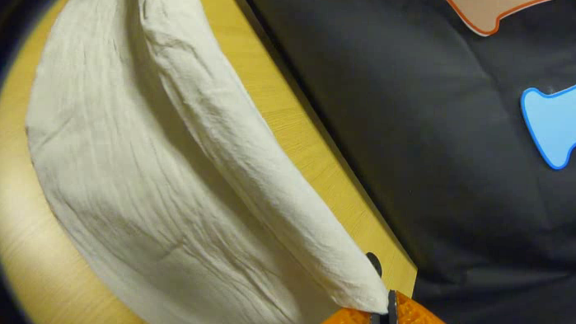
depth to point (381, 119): 41.3 centimetres
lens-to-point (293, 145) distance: 43.1 centimetres
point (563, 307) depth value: 27.1 centimetres
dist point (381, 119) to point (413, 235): 29.0 centimetres
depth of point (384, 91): 38.9 centimetres
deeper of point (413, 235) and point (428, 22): point (413, 235)
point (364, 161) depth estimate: 47.7 centimetres
